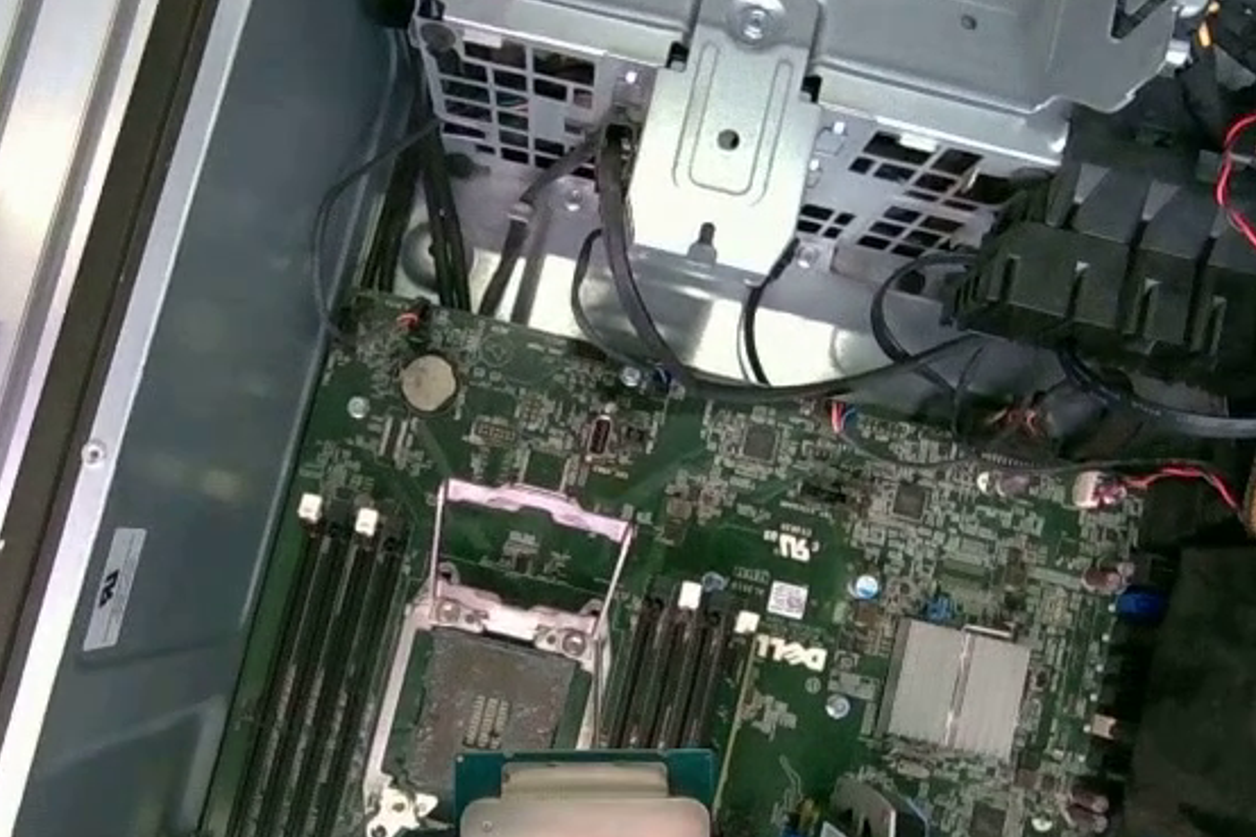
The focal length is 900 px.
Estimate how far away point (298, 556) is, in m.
0.32
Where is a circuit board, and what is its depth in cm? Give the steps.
Pixel: (781, 568)
Endpoints: (263, 596), (1091, 715)
Apparent size = √((1091 − 263)² + (715 − 596)²) = 837 px
True size ≈ 30.1 cm
Depth = focal length × true size / apparent size = 900 × 30.1 / 837 = 32.4 cm
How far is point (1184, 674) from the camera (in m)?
0.28
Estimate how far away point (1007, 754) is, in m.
0.31
